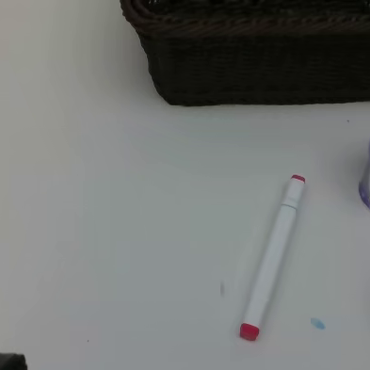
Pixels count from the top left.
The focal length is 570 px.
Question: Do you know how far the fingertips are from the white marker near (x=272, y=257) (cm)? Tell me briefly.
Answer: The gap between the jaw tips and the white marker near (x=272, y=257) is about 42.7cm.

